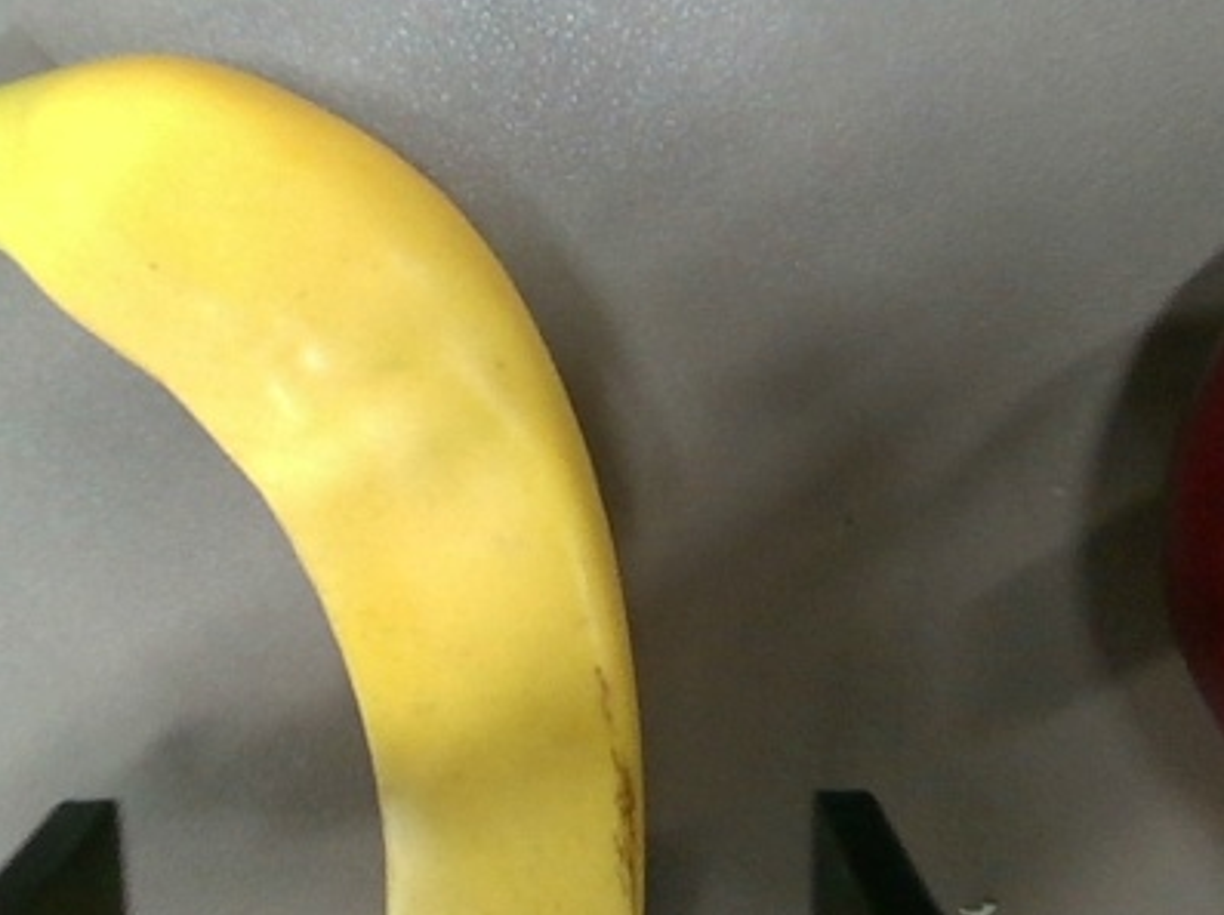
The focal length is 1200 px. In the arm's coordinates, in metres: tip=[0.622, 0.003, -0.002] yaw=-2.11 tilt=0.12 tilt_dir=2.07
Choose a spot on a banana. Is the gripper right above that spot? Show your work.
Banana: at (445, 639)
Spot straight below the gripper: (474, 825)
Error right in the picture ≈ 0.001 m
Error up in the picture ≈ 0.039 m
Picture right, in the arm's axes = (cos(yaw), sin(yaw)) = (cos(-2.11), sin(-2.11)) = (-0.513, -0.858)
Picture up, in the arm's axes = (-sin(yaw), cos(yaw)) = (0.858, -0.513)
Move = error right · picture right + error up · picture up = 0.001 · (-0.513, -0.858) + 0.039 · (0.858, -0.513) = (0.033, -0.021) m
Goal = tip + move = (0.622, 0.003) + (0.033, -0.021) = (0.655, -0.018) m
Length of the move = √(0.033² + (-0.021)²) = 0.039 m
Lined up (within 0.02 m)? 0.039 ≥ 0.02, so no
